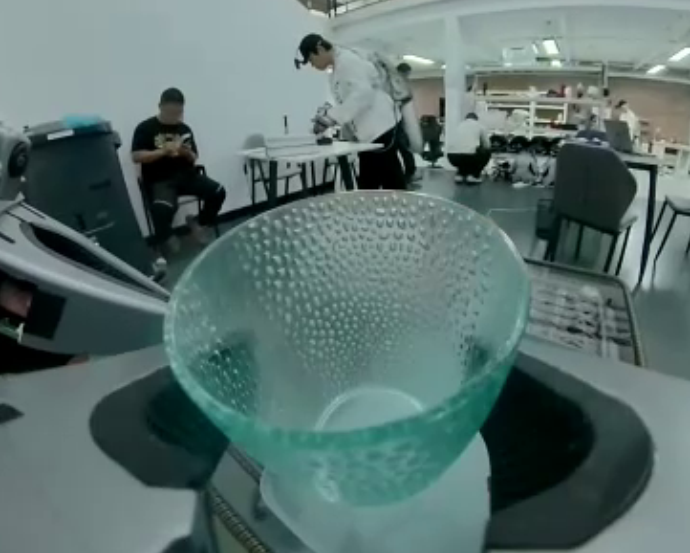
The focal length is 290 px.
Looking through the camera, the point at (258, 0) is about 1.9m away.
Between the point at (243, 25) and the point at (388, 117), the one closer to the camera is the point at (388, 117).
Along the camera's viewing axis, the point at (574, 4) is 1.9m out.
Along the optical axis, the point at (375, 23) is offset behind the point at (459, 33) by 0.5m.
